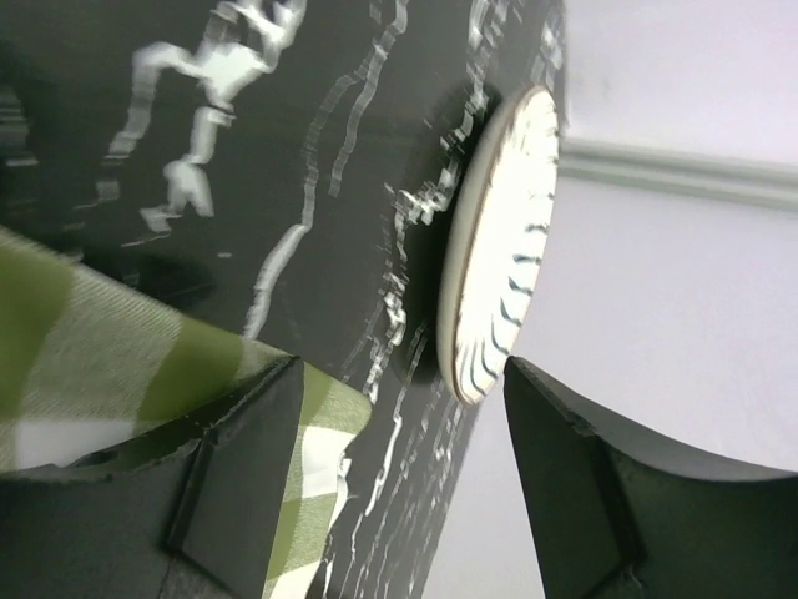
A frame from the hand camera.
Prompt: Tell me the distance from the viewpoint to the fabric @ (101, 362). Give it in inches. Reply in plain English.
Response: The fabric @ (101, 362) is at a depth of 3.3 inches.

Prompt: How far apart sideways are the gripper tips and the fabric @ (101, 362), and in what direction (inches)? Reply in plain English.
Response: To be in line with the fabric @ (101, 362), the fingertips should slide 2.0 inches to the left.

